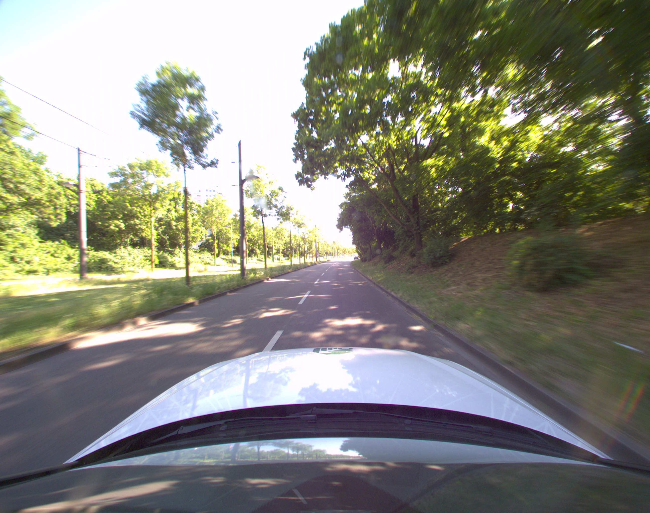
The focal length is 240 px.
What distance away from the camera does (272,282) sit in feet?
48.0

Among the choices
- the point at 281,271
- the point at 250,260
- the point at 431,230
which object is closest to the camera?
the point at 431,230

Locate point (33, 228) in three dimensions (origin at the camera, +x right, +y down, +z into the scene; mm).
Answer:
(-30635, -2760, 25210)

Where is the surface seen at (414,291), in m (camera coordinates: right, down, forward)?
(2.83, 1.20, 8.12)

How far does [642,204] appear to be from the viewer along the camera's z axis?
630 centimetres

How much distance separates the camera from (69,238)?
27.1 m

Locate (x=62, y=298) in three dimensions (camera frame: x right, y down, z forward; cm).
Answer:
(-975, 155, 888)

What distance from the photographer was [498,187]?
990cm

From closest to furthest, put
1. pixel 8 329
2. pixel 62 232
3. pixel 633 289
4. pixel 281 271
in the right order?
pixel 633 289 → pixel 8 329 → pixel 281 271 → pixel 62 232

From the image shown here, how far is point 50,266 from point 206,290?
23178 mm

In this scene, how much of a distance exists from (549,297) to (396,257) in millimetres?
15335

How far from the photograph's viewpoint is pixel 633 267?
4120 mm

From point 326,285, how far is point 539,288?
30.4 feet

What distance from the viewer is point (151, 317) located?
5.94 m

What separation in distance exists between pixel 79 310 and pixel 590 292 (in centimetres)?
1057

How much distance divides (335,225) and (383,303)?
30.8 meters

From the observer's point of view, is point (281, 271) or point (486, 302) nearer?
point (486, 302)

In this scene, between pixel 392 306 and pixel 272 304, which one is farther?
pixel 272 304

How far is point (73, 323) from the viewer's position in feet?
15.3

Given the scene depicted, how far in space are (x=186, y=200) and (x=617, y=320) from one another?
11704 mm

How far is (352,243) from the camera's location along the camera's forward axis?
70.7m

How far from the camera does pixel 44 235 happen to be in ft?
83.5

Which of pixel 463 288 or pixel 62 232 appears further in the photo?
pixel 62 232
